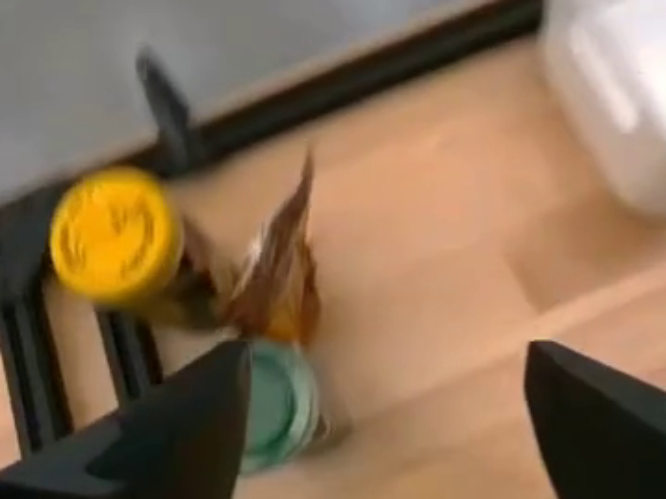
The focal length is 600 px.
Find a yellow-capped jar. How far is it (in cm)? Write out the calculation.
Location: (136, 258)
Edges: (124, 309), (164, 188)
Span in pixels = sqrt((164 - 124)^2 + (309 - 188)^2) = 127 px
Physical span: about 4.9 cm
Depth = focal length * physical span / span in pixels = 600 * 4.9 / 127 = 23.1 cm
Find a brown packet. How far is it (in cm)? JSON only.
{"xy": [271, 307], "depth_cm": 22.6}
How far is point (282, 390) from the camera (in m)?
0.200
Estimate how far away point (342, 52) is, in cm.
34.1
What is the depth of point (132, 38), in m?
1.417
